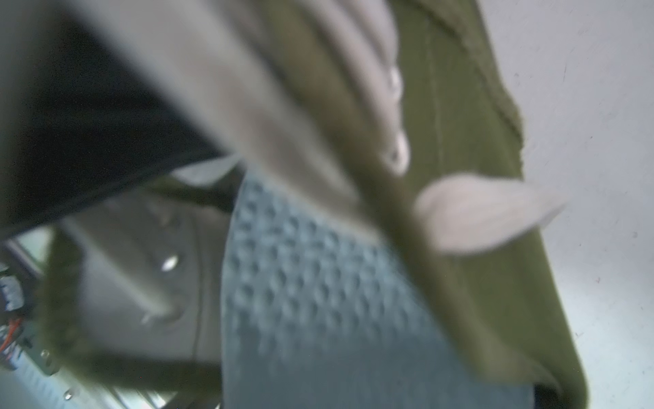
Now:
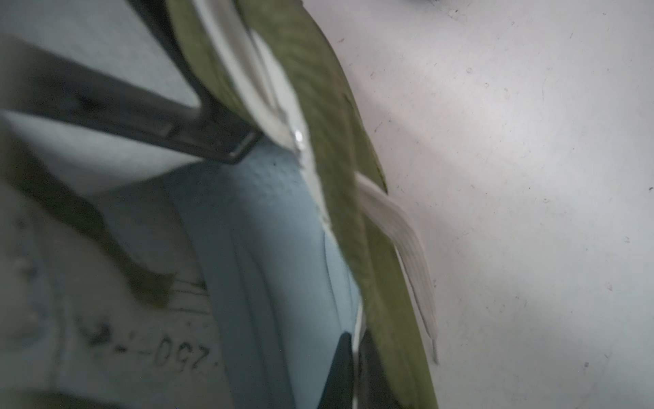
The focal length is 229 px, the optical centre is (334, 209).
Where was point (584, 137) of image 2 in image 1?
[588, 131]
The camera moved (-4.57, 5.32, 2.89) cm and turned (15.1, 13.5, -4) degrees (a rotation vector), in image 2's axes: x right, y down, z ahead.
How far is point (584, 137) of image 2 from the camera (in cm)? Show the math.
In image 1: (588, 131)
Lens distortion: small
With the camera's turn undone = (588, 131) rotated by (-15.1, -13.5, 4) degrees = (487, 215)
Shift in x = 487 - 584 = -97 px
Pixels from centre = 487 - 334 = 153 px
Depth = (focal length · move right - pixels from centre · move ahead) / shift = (229 · (-4.57) - 153 · 2.89) / (-97) = (-1046.53 - 442.17) / (-97) = -1488.7 / (-97) = 15.3 cm
